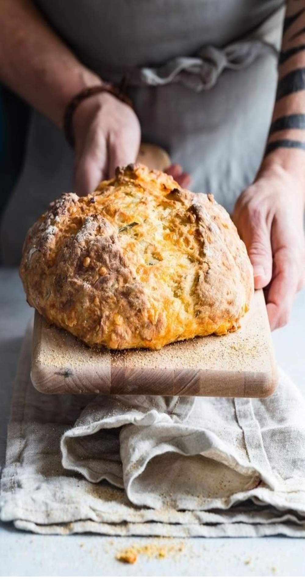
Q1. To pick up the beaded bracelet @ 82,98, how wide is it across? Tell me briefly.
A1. I'd put it at 7.5 cm.

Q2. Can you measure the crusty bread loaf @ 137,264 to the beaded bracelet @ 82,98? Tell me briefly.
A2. It's about 37.9 cm.

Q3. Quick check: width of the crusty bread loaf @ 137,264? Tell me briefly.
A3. 19.7 cm wide.

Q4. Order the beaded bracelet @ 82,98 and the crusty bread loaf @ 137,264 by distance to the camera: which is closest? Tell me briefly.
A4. Looks like the crusty bread loaf.

